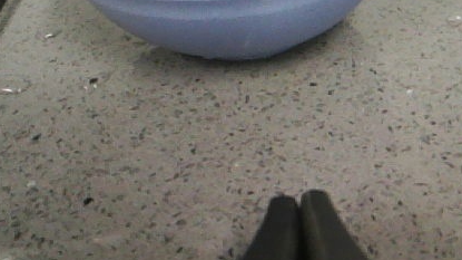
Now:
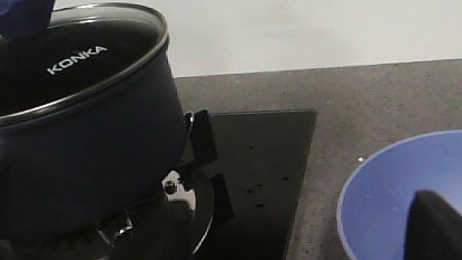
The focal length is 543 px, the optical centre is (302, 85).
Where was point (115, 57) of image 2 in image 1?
out of view
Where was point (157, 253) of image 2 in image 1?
on the gripper
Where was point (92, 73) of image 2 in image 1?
out of view
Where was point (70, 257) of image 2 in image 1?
out of view
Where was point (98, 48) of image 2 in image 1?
out of view
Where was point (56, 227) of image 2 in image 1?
out of view
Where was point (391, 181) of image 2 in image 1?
out of view
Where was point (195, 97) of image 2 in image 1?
out of view
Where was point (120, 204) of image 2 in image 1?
out of view
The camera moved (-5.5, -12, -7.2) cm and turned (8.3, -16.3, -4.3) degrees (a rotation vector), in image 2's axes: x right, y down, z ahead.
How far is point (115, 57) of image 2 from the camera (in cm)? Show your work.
Match in image 1: out of view, so can't triangulate
Depth by eye ~ 32.6 cm
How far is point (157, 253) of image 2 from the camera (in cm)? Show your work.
Match in image 1: it moves with the camera, so can't triangulate
Depth by eye ~ 8.9 cm
